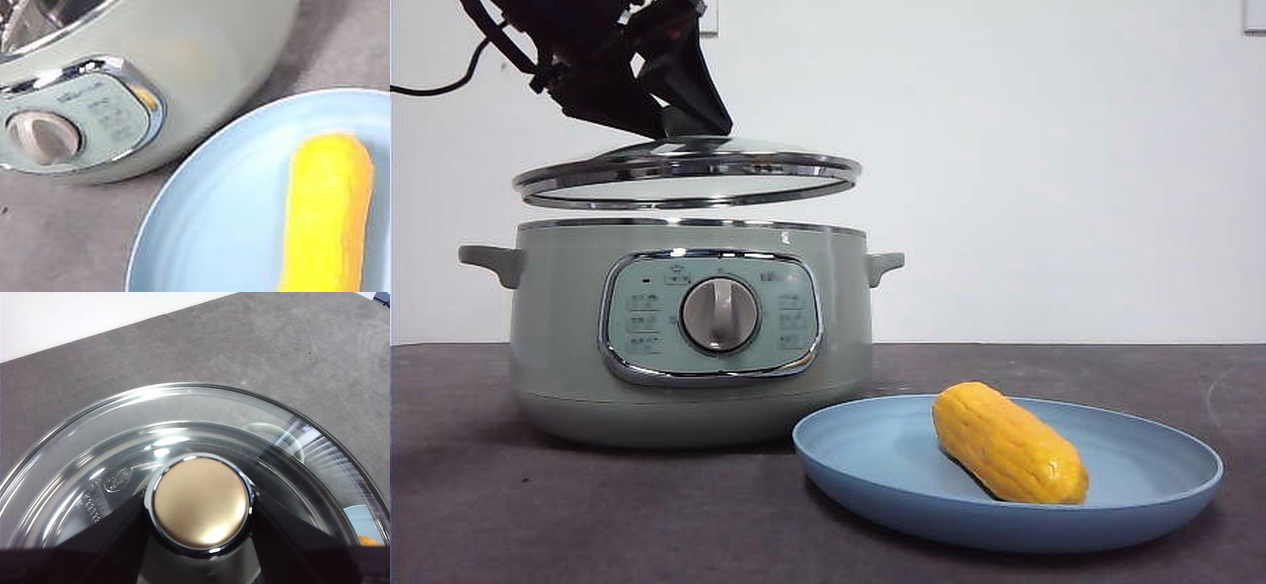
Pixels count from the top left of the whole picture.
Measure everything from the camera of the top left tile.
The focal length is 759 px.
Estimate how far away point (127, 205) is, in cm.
46.9
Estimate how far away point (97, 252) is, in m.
0.457
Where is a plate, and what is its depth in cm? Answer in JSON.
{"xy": [203, 238], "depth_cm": 42.1}
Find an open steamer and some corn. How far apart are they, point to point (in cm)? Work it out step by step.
Open steamer: pixel (171, 34), depth ~ 39.1 cm
Corn: pixel (325, 259), depth ~ 35.0 cm
Gap in the image plane ~ 13.1 cm
Depth gap = 39.1 - 35.0 = 4.1 cm
Total distance = sqrt(gap in the image plane**2 + depth gap**2) = sqrt(13.1**2 + 4.1**2) = 13.7 cm
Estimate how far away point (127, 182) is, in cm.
48.0
